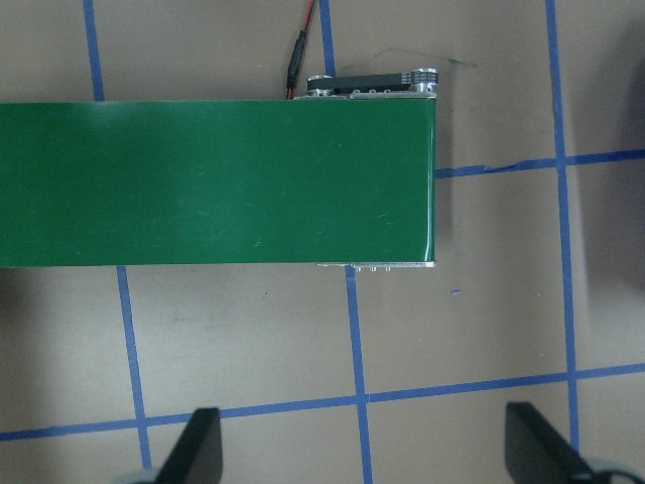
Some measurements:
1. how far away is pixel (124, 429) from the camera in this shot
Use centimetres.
52.0
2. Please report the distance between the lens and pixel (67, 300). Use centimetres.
50.5
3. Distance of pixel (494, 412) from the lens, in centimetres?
53.1
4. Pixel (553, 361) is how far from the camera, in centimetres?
52.7
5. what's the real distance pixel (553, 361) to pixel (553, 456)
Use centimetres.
46.8
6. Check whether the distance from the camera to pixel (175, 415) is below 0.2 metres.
nope
